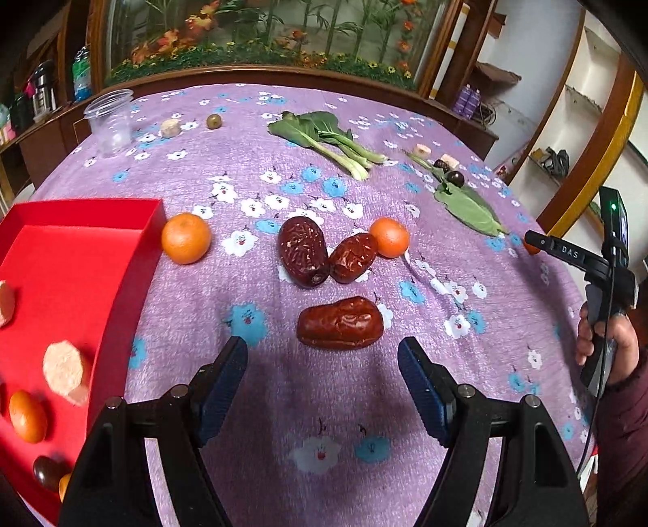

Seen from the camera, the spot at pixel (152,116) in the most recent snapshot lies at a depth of 308 millimeters.
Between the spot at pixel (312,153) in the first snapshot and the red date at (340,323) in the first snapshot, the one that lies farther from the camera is the spot at pixel (312,153) in the first snapshot.
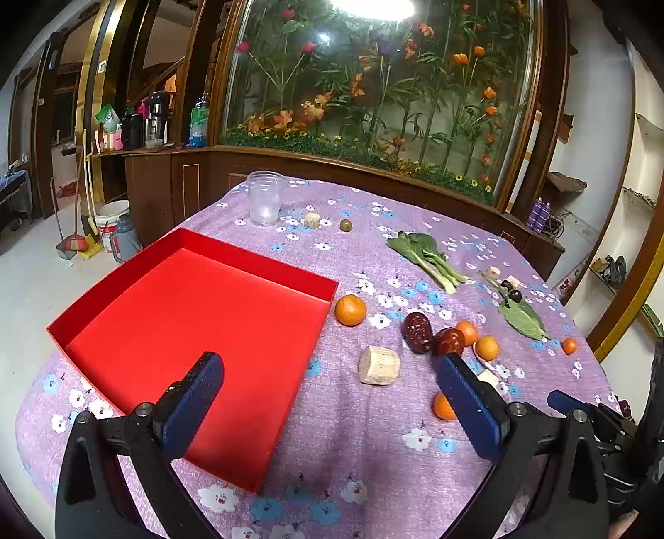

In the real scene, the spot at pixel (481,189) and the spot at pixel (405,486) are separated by 1607 millimeters, point to point.
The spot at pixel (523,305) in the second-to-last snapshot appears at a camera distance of 208 millimeters.
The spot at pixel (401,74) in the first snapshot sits 1014 millimeters from the camera.
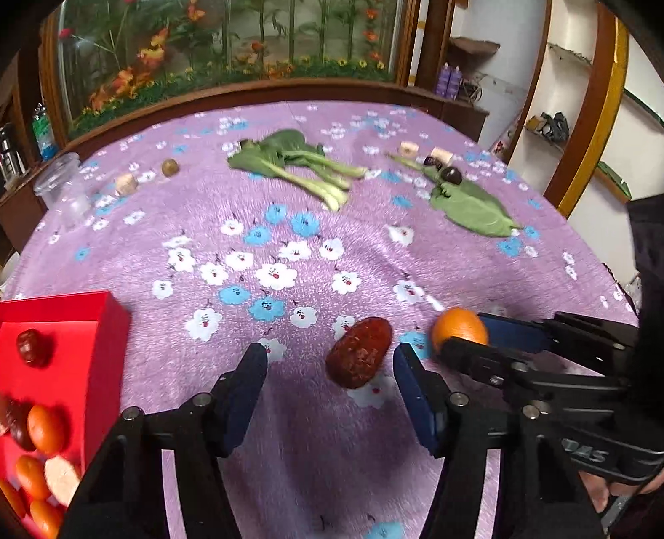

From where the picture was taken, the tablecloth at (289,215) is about 200 millimeters away.
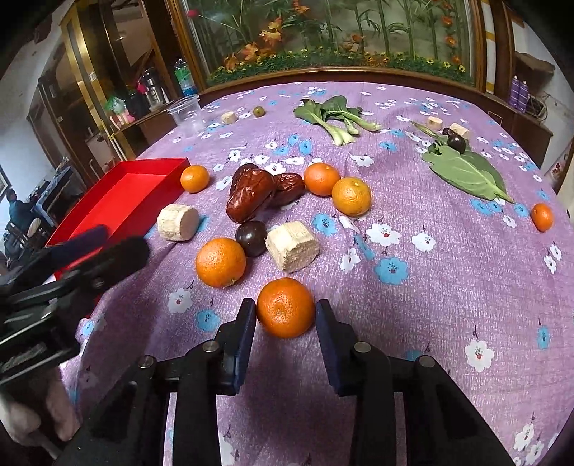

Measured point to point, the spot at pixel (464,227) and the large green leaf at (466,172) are 90 millimeters apart.
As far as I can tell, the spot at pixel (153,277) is 178 millimeters from the camera.
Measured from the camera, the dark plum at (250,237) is 161 millimeters away.
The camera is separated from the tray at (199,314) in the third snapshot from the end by 240 millimeters.
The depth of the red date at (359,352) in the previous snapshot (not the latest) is 123 millimeters.
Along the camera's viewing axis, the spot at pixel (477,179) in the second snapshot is 1293 millimeters out.
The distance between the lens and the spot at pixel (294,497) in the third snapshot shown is 88 millimeters.
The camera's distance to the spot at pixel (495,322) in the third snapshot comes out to 138 millimeters.
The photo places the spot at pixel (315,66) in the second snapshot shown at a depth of 1002 millimeters.
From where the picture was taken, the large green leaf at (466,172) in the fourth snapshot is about 176 millimeters away.
